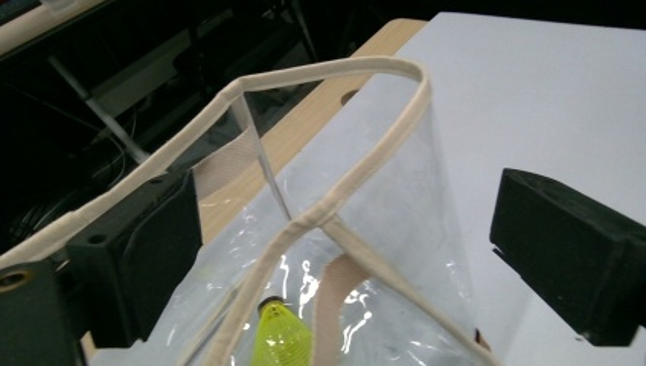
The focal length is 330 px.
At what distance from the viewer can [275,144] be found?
49.6 centimetres

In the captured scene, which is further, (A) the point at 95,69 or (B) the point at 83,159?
(B) the point at 83,159

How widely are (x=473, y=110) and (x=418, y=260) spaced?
0.224m

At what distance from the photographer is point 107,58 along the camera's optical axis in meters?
1.293

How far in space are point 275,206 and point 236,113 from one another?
0.194 metres

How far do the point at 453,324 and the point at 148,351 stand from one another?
288 millimetres

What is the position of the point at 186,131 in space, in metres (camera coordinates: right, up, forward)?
(-0.077, 0.029, 0.187)

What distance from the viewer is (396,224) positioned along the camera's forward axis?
34.8 cm

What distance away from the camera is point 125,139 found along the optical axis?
151.0 centimetres

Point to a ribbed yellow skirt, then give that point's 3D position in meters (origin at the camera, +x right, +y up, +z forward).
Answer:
(282, 336), at (-0.036, -0.135, 0.291)

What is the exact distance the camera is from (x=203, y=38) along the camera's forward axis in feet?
4.266

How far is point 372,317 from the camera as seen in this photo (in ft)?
0.964

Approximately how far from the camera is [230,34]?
127.1 centimetres

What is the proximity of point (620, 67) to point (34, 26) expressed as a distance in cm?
111.0

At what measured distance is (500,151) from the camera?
378 millimetres

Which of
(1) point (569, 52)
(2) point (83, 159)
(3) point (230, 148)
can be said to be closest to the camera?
(3) point (230, 148)

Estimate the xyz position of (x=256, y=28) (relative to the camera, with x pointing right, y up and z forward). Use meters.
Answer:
(-0.252, 0.587, 1.248)

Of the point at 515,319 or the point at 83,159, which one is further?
the point at 83,159
